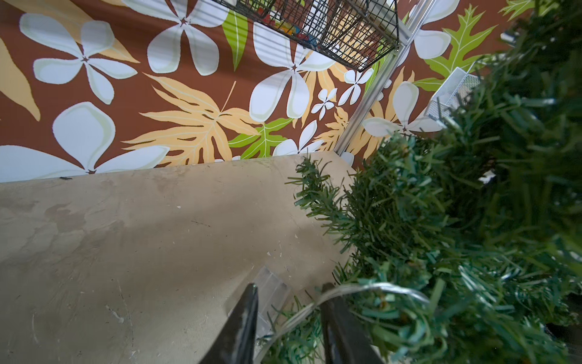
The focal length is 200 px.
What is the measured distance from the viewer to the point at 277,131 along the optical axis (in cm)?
54.8

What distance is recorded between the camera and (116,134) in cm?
32.0

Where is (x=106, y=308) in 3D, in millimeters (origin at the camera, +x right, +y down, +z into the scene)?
(-193, 127, 214)

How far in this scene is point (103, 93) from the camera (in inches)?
11.02

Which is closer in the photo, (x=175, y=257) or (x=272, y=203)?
(x=175, y=257)

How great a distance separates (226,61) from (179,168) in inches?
8.10

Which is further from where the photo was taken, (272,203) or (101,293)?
(272,203)

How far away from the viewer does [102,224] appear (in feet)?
0.891

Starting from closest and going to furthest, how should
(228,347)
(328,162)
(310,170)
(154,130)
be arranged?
(228,347), (310,170), (154,130), (328,162)

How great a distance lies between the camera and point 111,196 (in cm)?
30.3

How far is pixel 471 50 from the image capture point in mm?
529

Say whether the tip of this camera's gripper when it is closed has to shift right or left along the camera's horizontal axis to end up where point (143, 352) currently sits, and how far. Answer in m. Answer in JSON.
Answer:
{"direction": "left", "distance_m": 0.146}

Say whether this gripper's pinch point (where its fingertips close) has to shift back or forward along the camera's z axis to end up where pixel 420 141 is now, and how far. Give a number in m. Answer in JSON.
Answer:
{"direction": "forward", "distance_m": 0.019}

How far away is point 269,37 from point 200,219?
32.6cm

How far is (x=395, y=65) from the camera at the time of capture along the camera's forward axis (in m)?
0.653

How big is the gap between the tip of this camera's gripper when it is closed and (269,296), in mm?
222

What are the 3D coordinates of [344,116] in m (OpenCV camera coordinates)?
(0.193, -0.208, 0.722)

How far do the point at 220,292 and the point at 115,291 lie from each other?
0.113 meters

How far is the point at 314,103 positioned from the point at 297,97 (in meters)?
0.074

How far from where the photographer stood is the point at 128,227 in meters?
0.281

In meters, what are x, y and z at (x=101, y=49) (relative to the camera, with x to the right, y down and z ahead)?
(-0.234, -0.151, 0.252)

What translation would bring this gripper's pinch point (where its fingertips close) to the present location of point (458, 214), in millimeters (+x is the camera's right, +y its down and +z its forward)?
(91, -33, 15)

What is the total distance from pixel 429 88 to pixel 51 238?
0.847 metres

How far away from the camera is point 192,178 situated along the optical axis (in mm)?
393

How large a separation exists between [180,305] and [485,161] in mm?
307

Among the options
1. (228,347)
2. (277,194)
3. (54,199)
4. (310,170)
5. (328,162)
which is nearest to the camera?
(228,347)

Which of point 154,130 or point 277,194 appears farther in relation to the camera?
point 277,194
